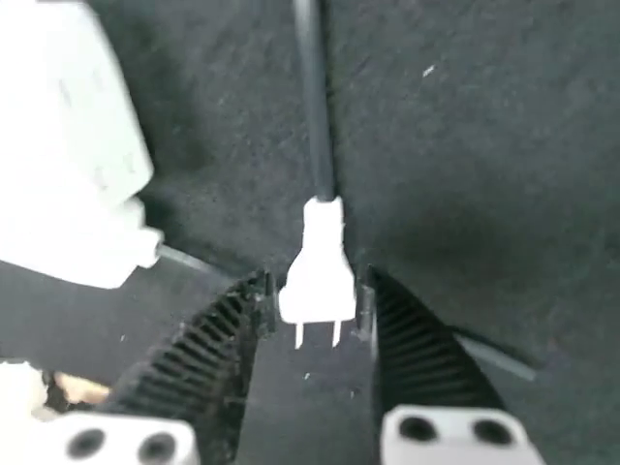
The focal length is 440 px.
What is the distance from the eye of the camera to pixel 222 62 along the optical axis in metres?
0.112

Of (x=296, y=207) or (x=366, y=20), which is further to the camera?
(x=296, y=207)

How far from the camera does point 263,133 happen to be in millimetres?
122

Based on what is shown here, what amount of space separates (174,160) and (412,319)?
0.271 ft

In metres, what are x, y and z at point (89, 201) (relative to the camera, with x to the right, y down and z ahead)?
(-0.057, -0.007, 0.118)

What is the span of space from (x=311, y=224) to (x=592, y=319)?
0.296ft

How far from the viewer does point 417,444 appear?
2.89 inches

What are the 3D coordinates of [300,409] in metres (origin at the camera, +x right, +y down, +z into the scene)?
(-0.002, 0.082, 0.197)

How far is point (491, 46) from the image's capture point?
0.095m

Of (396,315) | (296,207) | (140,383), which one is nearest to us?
(140,383)

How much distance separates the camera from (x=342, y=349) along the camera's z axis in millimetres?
171

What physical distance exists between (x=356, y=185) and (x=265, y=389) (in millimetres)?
114

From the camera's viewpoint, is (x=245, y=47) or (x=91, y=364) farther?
(x=91, y=364)

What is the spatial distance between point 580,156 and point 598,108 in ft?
0.038

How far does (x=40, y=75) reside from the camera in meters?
0.099

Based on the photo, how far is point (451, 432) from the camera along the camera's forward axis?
0.075m

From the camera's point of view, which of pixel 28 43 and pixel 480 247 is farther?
pixel 480 247

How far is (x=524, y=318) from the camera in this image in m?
0.140

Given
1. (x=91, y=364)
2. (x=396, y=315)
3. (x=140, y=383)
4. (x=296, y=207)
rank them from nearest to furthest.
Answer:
(x=140, y=383) → (x=396, y=315) → (x=296, y=207) → (x=91, y=364)

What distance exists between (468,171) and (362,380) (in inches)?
4.05

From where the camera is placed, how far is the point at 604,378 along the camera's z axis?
0.148m

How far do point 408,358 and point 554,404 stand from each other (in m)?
0.102

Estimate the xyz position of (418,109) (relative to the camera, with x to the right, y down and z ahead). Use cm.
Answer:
(2.7, -2.8, 10.6)
